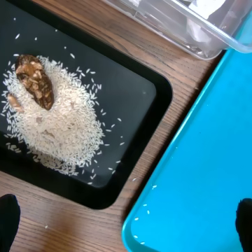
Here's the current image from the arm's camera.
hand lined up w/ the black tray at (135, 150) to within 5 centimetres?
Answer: No.
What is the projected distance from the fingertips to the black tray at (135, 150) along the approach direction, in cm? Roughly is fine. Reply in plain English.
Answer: The fingertips would draw even with the black tray at (135, 150) after a forward move of 19 centimetres.
